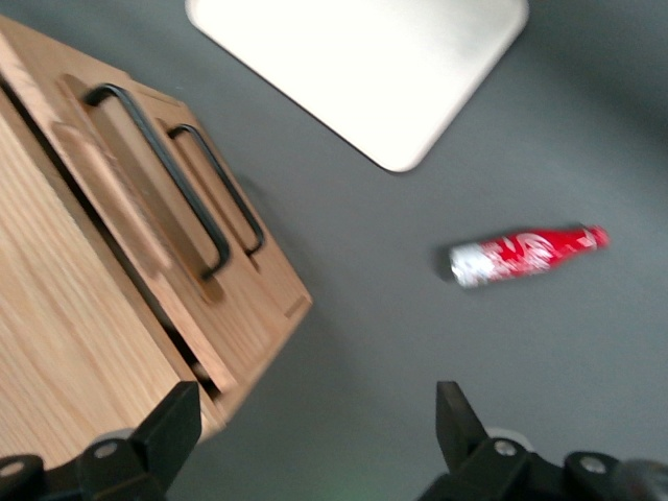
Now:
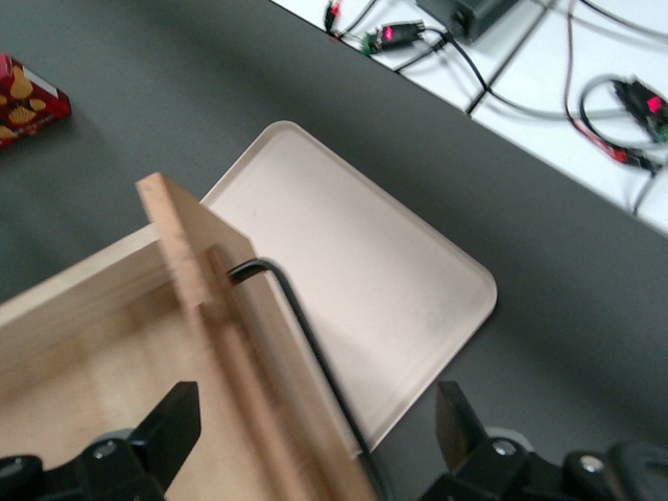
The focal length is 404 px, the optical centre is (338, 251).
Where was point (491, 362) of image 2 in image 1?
[514, 80]
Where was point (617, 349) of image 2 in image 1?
[630, 55]
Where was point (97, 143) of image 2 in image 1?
out of view
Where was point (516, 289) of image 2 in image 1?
[544, 5]
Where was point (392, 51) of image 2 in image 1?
out of view
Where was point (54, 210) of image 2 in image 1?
out of view
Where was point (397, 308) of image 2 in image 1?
[427, 35]
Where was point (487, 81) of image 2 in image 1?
out of view
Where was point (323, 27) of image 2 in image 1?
out of view
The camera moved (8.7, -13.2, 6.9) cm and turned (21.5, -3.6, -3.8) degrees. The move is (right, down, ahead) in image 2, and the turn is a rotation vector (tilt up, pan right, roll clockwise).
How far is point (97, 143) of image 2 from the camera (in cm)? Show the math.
Same point in image 1: out of view, so can't triangulate
Depth ≈ 62.0 cm
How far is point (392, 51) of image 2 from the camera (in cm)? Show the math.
Same point in image 1: out of view, so can't triangulate
Depth ≈ 56.1 cm
